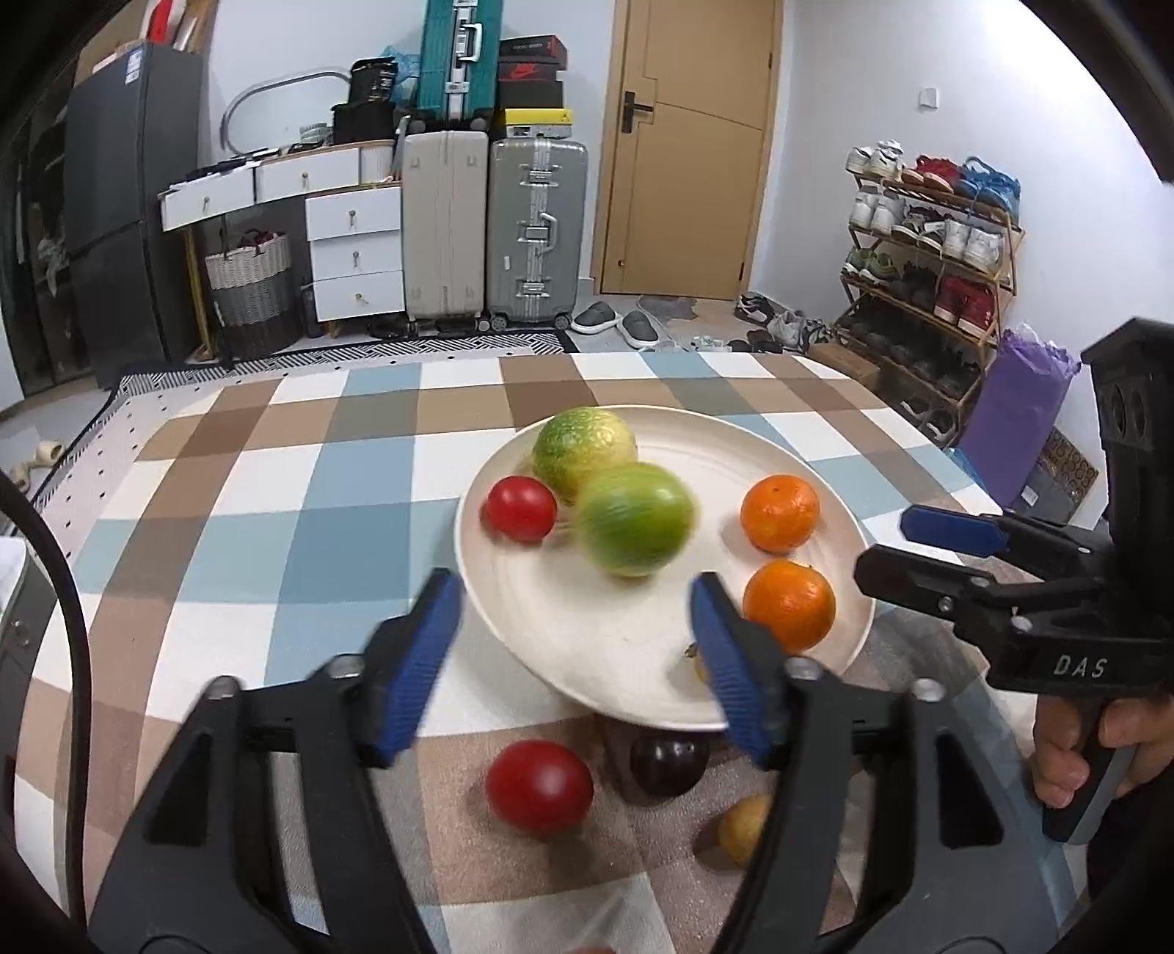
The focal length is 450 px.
> To check whether a tray fits between them, you run a ruler from the small yellow fruit near (743, 828) toward the red tomato near (519, 508). Which way in the picture does it point, left or right?
Left.
> After the wrist spins the camera 360 degrees about its viewing axis, where does the shoe rack near (932, 279) appear, right or left?
Right.
> To keep a tool well away from the small yellow fruit near (743, 828), on which side of the red tomato near (519, 508) should it wait, right or left in the image?
Left.
> Using top-left origin pixel coordinates, which of the dark plum or the red tomato near (519, 508) has the minimum vertical coordinate?
The red tomato.
